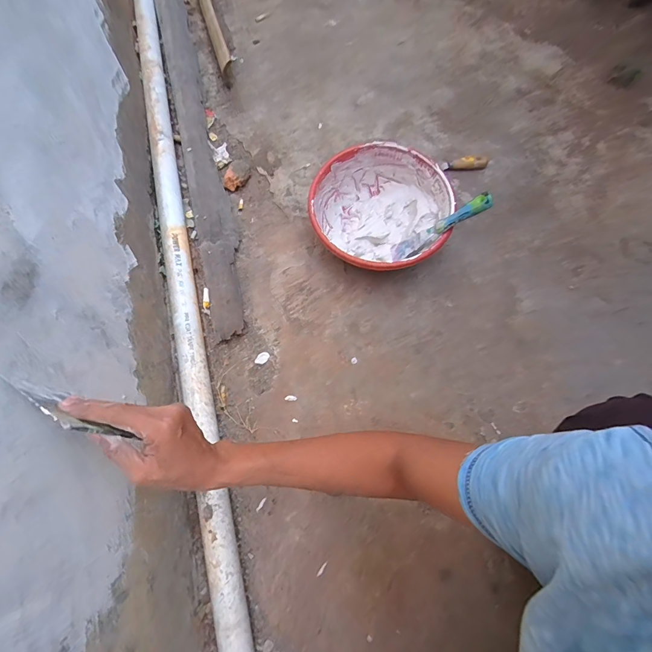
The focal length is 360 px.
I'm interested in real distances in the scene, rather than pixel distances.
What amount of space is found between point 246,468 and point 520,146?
84.9cm

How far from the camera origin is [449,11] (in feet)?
3.06

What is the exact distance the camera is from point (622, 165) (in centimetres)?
75.4

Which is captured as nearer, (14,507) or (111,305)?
(14,507)

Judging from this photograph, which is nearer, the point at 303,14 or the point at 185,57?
the point at 185,57

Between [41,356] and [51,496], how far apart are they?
130mm

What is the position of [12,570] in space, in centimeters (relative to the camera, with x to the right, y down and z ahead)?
(-23.8, 18.6, 27.3)

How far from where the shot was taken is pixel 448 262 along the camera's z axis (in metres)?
0.70

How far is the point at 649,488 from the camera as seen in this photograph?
17.8 centimetres

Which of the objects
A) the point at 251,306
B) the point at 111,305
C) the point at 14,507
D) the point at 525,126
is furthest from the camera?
the point at 525,126

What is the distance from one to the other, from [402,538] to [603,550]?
0.45m

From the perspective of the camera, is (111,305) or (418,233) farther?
(418,233)

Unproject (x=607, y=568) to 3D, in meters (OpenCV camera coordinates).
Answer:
(0.140, 0.121, 0.178)

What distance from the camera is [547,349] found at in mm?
649

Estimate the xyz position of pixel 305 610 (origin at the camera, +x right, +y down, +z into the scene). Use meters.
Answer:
(-0.032, 0.432, 0.546)

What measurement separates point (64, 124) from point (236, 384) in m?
0.45

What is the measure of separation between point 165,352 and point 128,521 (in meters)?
0.28

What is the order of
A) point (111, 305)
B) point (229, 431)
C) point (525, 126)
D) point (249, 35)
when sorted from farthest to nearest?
point (249, 35) → point (525, 126) → point (229, 431) → point (111, 305)

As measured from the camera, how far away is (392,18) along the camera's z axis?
92.1 cm

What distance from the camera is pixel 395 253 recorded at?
685 mm

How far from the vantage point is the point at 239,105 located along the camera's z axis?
0.86m

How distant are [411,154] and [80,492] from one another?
715 millimetres

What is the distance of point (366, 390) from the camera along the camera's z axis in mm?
641
